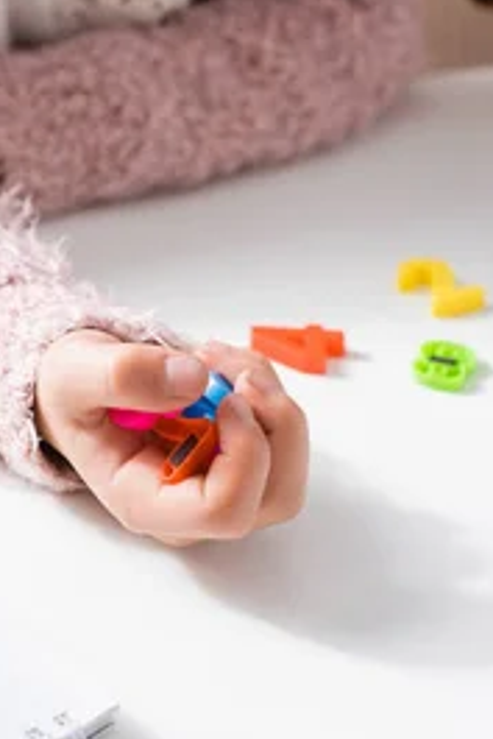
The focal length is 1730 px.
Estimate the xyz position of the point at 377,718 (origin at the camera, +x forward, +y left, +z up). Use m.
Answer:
(0.48, -0.04, -0.10)

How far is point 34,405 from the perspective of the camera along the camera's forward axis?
565 mm

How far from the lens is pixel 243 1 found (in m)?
0.89

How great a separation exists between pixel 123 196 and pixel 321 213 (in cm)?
9

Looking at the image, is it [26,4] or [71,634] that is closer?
[71,634]

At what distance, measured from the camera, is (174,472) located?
1.77 ft

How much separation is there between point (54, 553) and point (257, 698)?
9 centimetres

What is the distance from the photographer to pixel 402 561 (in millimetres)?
550

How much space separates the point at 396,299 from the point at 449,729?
28cm

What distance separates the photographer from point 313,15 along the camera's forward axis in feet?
2.92

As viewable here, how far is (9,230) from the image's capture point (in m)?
0.67

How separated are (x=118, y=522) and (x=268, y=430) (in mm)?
59

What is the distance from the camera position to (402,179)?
846 millimetres

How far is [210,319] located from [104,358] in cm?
16

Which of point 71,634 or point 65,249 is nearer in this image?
point 71,634

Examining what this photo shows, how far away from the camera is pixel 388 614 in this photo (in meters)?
0.52

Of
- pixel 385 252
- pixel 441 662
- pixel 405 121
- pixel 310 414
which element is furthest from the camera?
pixel 405 121

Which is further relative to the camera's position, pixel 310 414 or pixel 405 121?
pixel 405 121

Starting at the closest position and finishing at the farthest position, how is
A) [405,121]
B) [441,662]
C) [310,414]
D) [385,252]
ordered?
[441,662] < [310,414] < [385,252] < [405,121]

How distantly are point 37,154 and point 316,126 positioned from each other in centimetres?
15

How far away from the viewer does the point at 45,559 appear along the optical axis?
541 millimetres

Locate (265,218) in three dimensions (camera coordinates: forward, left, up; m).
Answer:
(0.80, -0.01, 0.07)

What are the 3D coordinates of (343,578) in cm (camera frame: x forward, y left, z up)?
(54, -3, -7)
